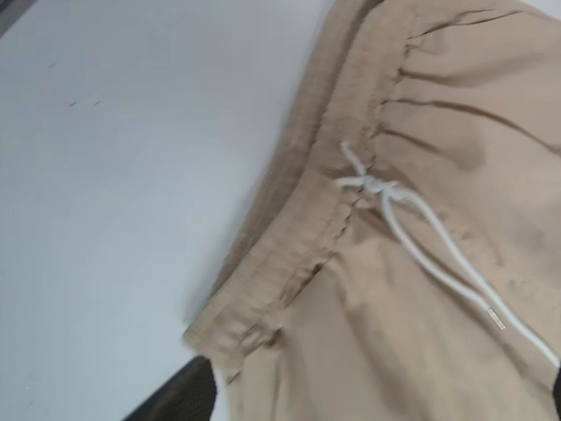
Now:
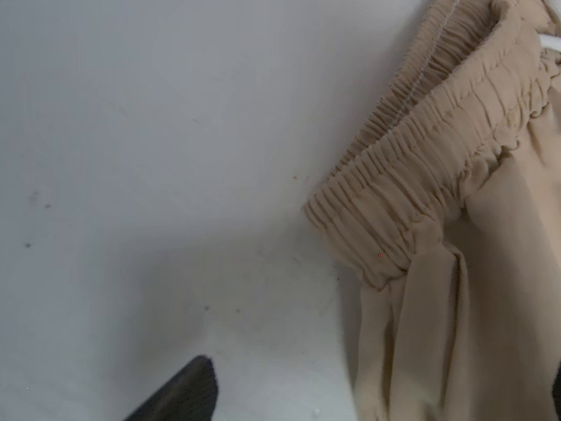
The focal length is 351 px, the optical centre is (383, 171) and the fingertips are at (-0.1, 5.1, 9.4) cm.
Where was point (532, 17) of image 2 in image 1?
[334, 166]
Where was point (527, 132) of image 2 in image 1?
[334, 249]
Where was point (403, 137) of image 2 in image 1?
[231, 289]
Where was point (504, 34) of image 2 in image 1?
[301, 198]
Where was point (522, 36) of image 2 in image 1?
[315, 191]
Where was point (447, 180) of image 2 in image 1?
[264, 307]
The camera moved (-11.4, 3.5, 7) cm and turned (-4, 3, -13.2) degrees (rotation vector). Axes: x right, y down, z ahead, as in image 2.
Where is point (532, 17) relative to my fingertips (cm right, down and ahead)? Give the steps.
In image 1: (334, 166)
Lens distortion: small
With the camera's turn undone = (334, 166) rotated by (4, -3, 13.2) degrees = (320, 128)
Shift in x = 320 - 532 = -212 px
Pixels from centre = 320 - 383 = -63 px
Depth = (focal length × move right - pixels from centre × move ahead) / shift = (351 × (-11.4) - (-63) × 7) / (-212) = (-4001.4 - (-441)) / (-212) = -3560.4 / (-212) = 16.8 cm
Right of the camera ≈ 7.1 cm
Down from the camera ≈ -6.9 cm
Offset = (right, down, depth) - fingertips = (7.1, -6.9, 16.8) - (-0.1, 5.1, 9.4) = (7.2, -12.0, 7.4) cm
Is that point where the fingertips would close? no
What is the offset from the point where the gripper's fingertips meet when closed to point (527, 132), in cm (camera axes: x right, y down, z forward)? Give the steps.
In image 1: (334, 249)
Lens distortion: small
With the camera's turn undone = (334, 249) rotated by (4, -3, 13.2) degrees = (302, 209)
Shift in x = 302 - 527 = -225 px
Pixels from centre = 302 - 383 = -81 px
Depth = (focal length × move right - pixels from centre × move ahead) / shift = (351 × (-11.4) - (-81) × 7) / (-225) = (-4001.4 - (-567)) / (-225) = -3434.4 / (-225) = 15.3 cm
Right of the camera = (x - centre x) × depth / focal length = (527 - 383) × 15.3 / 351 = 6.3 cm
Down from the camera = (y - centre y) × depth / focal length = (132 - 171) × 15.3 / 351 = -1.7 cm
Offset = (right, down, depth) - fingertips = (6.3, -1.7, 15.3) - (-0.1, 5.1, 9.4) = (6.4, -6.8, 5.9) cm
Is that point where the fingertips would close? no
